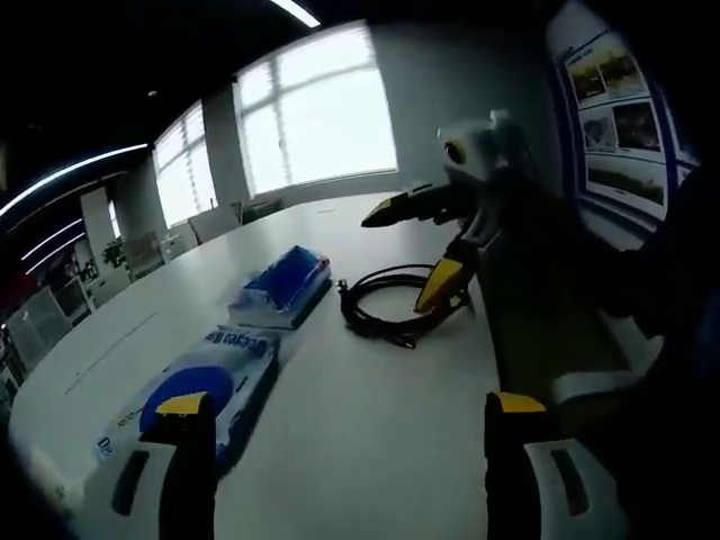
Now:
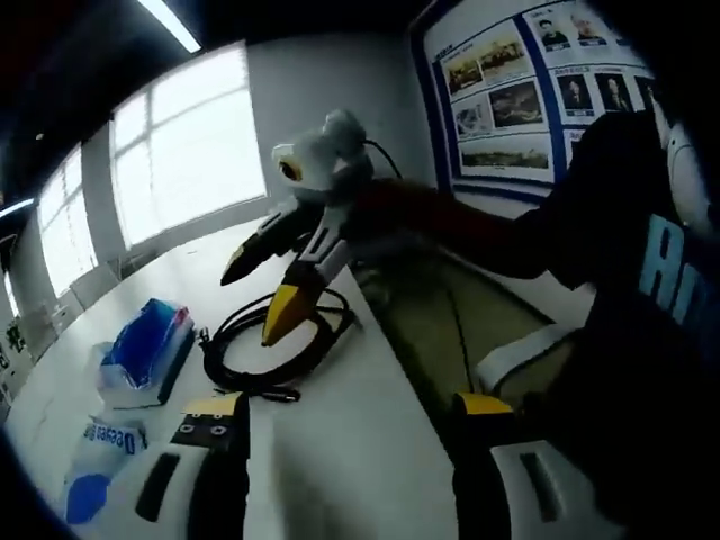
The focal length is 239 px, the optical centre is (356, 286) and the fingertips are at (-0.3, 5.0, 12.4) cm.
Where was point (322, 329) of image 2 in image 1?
[445, 303]
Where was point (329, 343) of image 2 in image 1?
[446, 314]
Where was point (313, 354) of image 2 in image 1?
[434, 319]
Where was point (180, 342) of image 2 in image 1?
[318, 285]
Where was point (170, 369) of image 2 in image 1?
[306, 304]
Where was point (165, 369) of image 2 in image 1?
[303, 303]
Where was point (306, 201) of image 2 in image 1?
[457, 182]
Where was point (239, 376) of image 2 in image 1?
[372, 320]
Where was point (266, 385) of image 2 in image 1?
[391, 331]
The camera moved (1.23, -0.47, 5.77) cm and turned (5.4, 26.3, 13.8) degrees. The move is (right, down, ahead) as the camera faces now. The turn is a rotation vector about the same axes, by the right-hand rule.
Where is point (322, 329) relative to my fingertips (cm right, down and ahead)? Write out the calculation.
Same point in image 1: (445, 303)
Lens distortion: too large to triangulate
Depth by eye ≈ 20.7 cm
Right of the camera = (x − centre x) × depth / focal length = (322 − 356) × 20.7 / 239 = -2.9 cm
Down from the camera = (y − centre y) × depth / focal length = (329 − 286) × 20.7 / 239 = 3.7 cm
From the fingertips = (right, down, depth) − fingertips = (-2.9, 3.7, 20.7) − (-0.3, 5.0, 12.4) = (-2.6, -1.3, 8.3) cm
Between the fingers? no
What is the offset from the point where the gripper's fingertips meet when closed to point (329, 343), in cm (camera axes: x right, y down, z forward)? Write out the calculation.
Same point in image 1: (446, 314)
Lens distortion: too large to triangulate
Depth by eye ≈ 18.4 cm
Right of the camera = (x − centre x) × depth / focal length = (329 − 356) × 18.4 / 239 = -2.1 cm
Down from the camera = (y − centre y) × depth / focal length = (343 − 286) × 18.4 / 239 = 4.4 cm
From the fingertips = (right, down, depth) − fingertips = (-2.1, 4.4, 18.4) − (-0.3, 5.0, 12.4) = (-1.8, -0.6, 6.0) cm
Between the fingers? no
